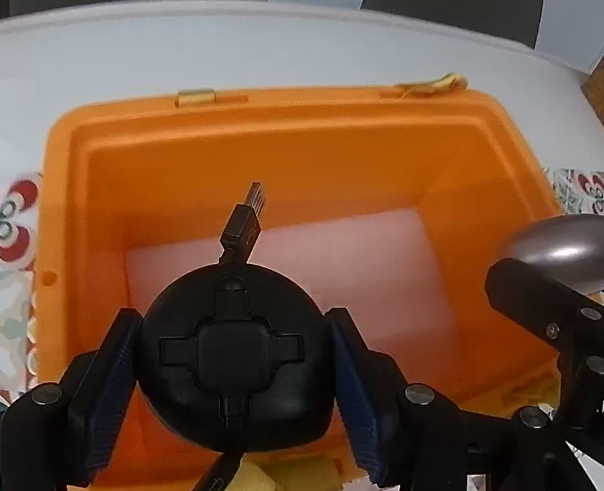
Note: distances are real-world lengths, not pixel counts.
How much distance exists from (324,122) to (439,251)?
0.172 meters

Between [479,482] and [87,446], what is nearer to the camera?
[87,446]

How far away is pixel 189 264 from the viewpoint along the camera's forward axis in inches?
11.69

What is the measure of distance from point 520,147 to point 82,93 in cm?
41.4

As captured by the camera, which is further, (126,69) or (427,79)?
(427,79)

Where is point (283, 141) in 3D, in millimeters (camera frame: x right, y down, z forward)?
(-10, -60, 228)

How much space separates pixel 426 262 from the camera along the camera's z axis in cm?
34.1

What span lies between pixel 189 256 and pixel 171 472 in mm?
193

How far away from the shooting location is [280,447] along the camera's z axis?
103 millimetres

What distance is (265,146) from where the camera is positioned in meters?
0.227

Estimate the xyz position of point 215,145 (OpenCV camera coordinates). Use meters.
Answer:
(-0.047, -0.055, 0.214)

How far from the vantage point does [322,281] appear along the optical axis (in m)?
0.315

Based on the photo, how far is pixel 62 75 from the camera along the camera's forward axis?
1.215 feet

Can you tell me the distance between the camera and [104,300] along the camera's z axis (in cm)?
18.9

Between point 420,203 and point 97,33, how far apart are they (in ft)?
1.418

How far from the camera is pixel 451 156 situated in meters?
0.295

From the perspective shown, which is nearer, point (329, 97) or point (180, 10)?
point (329, 97)

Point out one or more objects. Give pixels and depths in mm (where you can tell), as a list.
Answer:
- open orange bin [79, 176]: 177 mm
- round black cable reel [237, 354]
